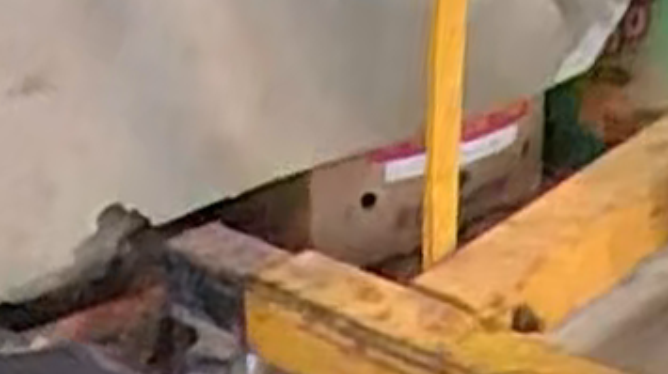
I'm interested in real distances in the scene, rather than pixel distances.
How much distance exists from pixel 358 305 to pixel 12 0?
1.135ft

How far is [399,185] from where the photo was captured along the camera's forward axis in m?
1.472

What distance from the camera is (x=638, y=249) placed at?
4.391 ft

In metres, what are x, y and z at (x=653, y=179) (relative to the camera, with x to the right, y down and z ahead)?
(0.289, -0.007, 1.343)

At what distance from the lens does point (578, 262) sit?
3.876ft

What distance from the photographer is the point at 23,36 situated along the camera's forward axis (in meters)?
1.138

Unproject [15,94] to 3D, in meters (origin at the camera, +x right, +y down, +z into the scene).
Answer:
(-0.244, -0.071, 1.159)

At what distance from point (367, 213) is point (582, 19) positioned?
29.0 cm

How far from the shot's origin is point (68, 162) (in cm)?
117.3

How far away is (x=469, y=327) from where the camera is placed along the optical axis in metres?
1.116

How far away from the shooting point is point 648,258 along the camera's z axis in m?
1.397

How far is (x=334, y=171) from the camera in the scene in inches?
58.87

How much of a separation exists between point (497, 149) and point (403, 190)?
162 millimetres

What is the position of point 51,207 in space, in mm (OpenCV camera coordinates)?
(-221, 16, 1184)

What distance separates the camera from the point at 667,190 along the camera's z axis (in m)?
1.343
